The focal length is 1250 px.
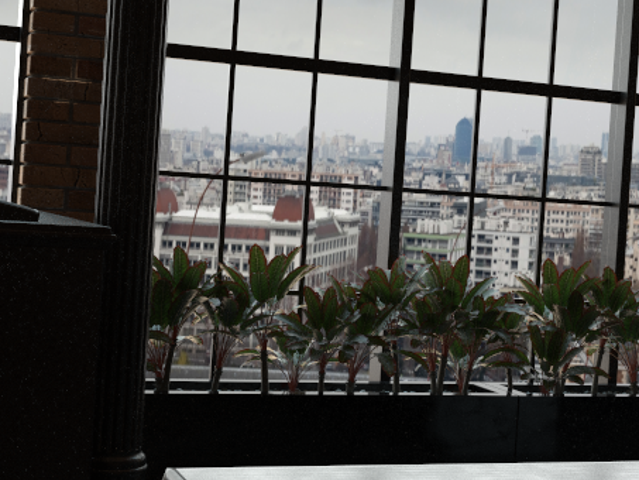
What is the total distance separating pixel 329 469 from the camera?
485mm

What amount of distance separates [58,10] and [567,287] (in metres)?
2.54

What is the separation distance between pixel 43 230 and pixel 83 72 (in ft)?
6.92

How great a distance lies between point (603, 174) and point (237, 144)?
1900 millimetres

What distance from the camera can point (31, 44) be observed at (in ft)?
16.7

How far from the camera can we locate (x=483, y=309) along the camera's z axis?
5.48 m

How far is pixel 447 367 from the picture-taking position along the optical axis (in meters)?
5.72

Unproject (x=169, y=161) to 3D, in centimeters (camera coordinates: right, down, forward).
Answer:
(-66, -34, 552)

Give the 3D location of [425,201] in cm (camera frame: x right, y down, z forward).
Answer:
(50, -18, 593)

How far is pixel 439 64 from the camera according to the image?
5918 mm

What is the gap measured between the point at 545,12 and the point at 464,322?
1661mm

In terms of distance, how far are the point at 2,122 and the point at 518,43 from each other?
247 centimetres

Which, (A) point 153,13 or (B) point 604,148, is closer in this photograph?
(A) point 153,13

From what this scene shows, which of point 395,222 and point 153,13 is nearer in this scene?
point 153,13

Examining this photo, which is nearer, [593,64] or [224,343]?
[224,343]

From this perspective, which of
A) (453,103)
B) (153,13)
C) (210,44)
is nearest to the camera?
(153,13)

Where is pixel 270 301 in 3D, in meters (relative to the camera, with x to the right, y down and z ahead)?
(-0.21, 0.26, 5.32)

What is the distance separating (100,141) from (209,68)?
147 centimetres

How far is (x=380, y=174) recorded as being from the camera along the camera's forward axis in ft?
19.2

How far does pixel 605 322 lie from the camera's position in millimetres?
5771

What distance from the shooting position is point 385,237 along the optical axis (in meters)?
5.83

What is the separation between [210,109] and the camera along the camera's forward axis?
5.57 m

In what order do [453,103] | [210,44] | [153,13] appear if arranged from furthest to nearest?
[453,103] → [210,44] → [153,13]
